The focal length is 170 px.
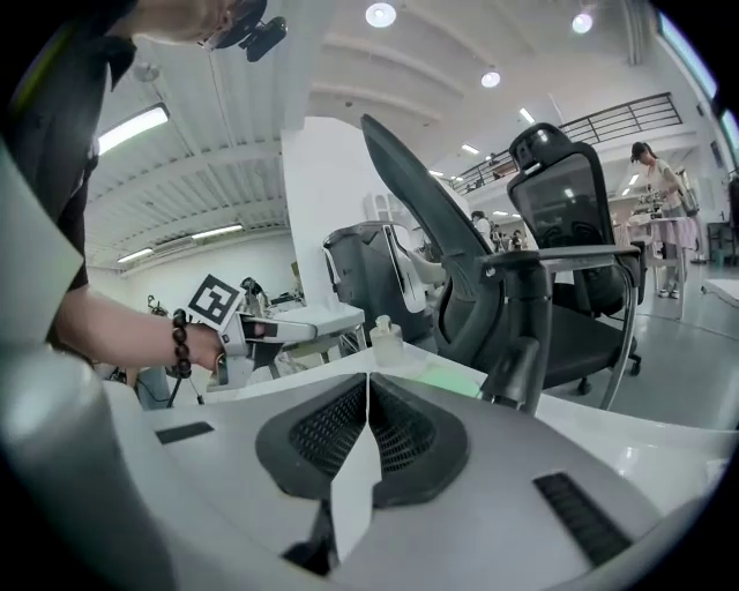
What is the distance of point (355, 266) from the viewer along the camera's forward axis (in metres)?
1.27

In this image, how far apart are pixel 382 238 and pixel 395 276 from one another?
30.6 cm

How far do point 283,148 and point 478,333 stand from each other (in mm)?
2122

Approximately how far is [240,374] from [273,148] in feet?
8.52

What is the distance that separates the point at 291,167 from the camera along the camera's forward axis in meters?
1.42

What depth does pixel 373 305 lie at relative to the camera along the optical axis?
1.26 meters

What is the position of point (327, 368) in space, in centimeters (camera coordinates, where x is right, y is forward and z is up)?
(-10.4, 40.1, -19.0)

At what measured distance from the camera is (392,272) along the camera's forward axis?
1.32 metres

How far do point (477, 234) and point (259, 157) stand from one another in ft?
8.47

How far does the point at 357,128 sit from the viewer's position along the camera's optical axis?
2.49 m

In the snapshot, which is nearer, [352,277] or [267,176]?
[352,277]

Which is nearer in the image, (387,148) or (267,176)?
(387,148)

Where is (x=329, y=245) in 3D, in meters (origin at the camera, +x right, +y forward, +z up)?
(-0.345, 1.451, 0.397)

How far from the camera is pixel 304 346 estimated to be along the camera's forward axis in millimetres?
711

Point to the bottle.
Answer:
(386,334)

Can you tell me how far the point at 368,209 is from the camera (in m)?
2.51

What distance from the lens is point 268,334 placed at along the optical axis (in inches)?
8.42

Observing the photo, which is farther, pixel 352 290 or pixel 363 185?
pixel 363 185
